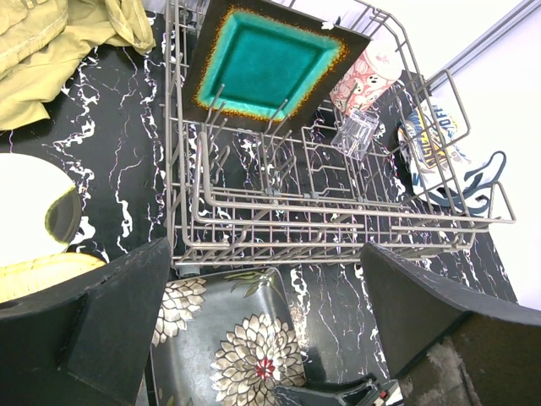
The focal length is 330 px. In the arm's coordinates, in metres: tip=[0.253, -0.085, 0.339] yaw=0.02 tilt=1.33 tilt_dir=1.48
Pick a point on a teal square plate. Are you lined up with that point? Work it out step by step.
Teal square plate: at (271, 54)
Where the gripper would land if lowered vertically: (160, 320)
Error right in the image ≈ 0.066 m
Error up in the image ≈ 0.315 m
Image right, in the arm's axes = (cos(yaw), sin(yaw)) = (cos(0.02), sin(0.02)) = (1.000, 0.020)
Image up, in the arm's axes = (-sin(yaw), cos(yaw)) = (-0.020, 1.000)
Move = error right × image right + error up × image up = 0.066 × (1.000, 0.020) + 0.315 × (-0.020, 1.000) = (0.060, 0.316) m
New position = tip + move = (0.253, -0.085) + (0.060, 0.316) = (0.313, 0.231) m
Length of the move = √(0.060² + 0.316²) = 0.322 m
Lined up (within 0.02 m)? 0.322 ≥ 0.02, so no
